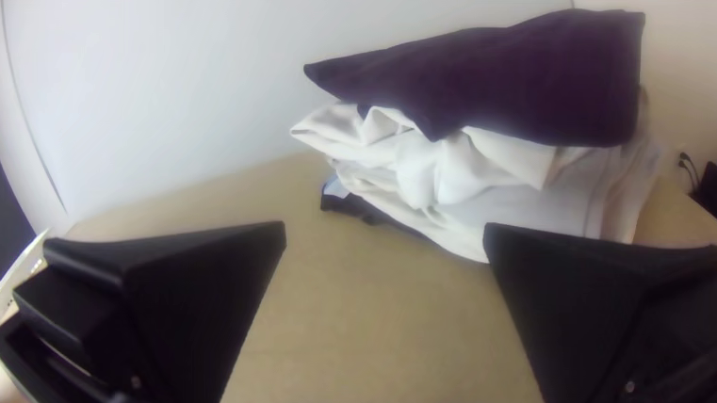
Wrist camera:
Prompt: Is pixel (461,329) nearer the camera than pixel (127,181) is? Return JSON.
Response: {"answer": true}

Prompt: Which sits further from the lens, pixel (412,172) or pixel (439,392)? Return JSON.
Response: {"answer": "pixel (412,172)"}

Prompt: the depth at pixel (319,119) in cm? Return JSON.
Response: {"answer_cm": 27.9}

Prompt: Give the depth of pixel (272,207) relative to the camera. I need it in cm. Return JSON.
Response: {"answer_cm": 43.2}

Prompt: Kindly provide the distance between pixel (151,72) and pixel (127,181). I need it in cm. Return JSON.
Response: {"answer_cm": 36.3}

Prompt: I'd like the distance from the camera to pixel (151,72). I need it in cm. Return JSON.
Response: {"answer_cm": 63.5}

